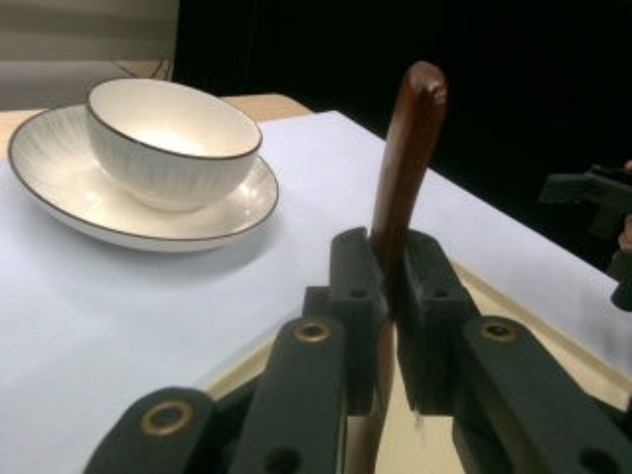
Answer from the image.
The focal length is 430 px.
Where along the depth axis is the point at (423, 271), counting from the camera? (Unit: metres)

0.084 metres

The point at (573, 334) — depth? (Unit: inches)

15.3 inches

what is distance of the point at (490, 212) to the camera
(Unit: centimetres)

55.5 centimetres

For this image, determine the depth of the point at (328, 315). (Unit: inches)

3.0 inches

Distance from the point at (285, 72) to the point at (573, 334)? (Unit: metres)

1.304 metres

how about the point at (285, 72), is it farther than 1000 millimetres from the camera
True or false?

true

